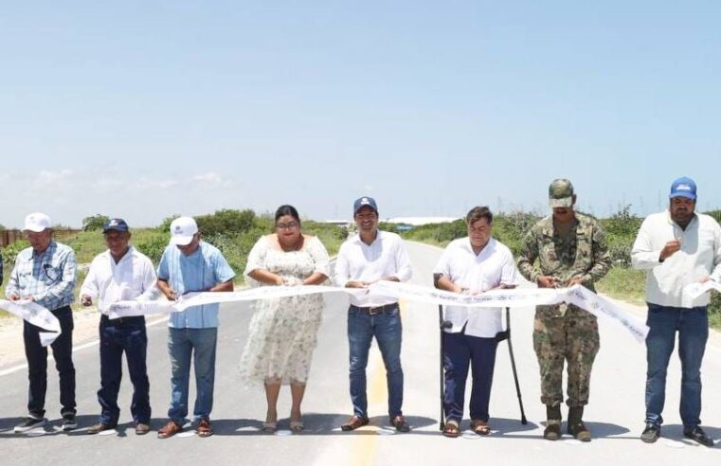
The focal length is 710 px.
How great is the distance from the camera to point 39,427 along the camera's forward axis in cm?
622

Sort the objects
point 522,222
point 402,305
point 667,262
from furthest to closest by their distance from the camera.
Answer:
point 522,222
point 402,305
point 667,262

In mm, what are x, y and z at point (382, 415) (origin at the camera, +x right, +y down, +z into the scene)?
(201, 1686, 6539)

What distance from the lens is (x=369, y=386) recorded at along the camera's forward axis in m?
7.70

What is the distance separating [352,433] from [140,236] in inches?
1894

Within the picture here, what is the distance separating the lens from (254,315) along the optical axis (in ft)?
20.4

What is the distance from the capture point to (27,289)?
634 cm

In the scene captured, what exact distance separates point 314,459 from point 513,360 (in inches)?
83.4

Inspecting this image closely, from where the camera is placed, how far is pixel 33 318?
621 cm

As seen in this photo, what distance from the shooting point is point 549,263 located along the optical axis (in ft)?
19.8

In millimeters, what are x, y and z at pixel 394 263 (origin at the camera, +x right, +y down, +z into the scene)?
(301, 271, 6234)

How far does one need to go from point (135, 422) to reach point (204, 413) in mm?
665

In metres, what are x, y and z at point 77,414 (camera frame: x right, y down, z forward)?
(-2.68, 1.72, 6.70)

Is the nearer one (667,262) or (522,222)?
(667,262)

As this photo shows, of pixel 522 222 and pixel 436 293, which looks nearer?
pixel 436 293

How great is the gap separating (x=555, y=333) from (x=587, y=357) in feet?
1.05

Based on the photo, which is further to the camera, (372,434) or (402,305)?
(402,305)

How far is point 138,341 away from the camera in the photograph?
6.18 m

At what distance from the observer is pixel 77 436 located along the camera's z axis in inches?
236

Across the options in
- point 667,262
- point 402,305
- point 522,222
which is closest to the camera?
point 667,262

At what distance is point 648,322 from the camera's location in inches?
236

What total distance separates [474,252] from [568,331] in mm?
1030

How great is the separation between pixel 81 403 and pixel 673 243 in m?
5.74
